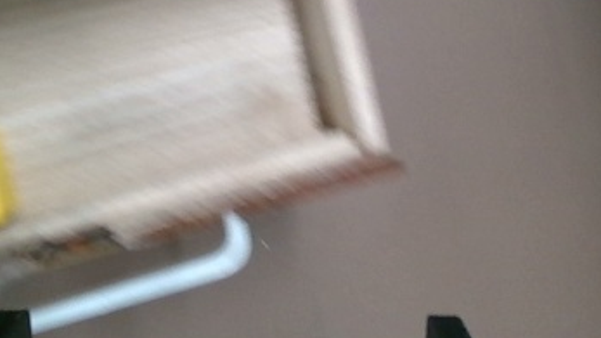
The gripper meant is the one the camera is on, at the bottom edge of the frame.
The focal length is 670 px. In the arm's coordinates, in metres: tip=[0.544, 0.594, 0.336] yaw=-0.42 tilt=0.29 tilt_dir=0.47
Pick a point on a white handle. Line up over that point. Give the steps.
White handle: pixel (200, 271)
Going straight down, the gripper lands at: (178, 217)
Error right in the picture ≈ 0.006 m
Error up in the picture ≈ -0.019 m
Picture right, in the arm's axes = (cos(yaw), sin(yaw)) = (cos(-0.42), sin(-0.42)) = (0.913, -0.408)
Picture up, in the arm's axes = (-sin(yaw), cos(yaw)) = (0.408, 0.913)
Move = error right × picture right + error up × picture up = 0.006 × (0.913, -0.408) + (-0.019) × (0.408, 0.913) = (-0.002, -0.020) m
Goal = tip + move = (0.544, 0.594) + (-0.002, -0.020) = (0.542, 0.574) m
Distance to move = √((-0.002)² + (-0.020)²) = 0.02010 m
Lined up before the move (within 0.02 m)? 0.02010 ≥ 0.02, so no
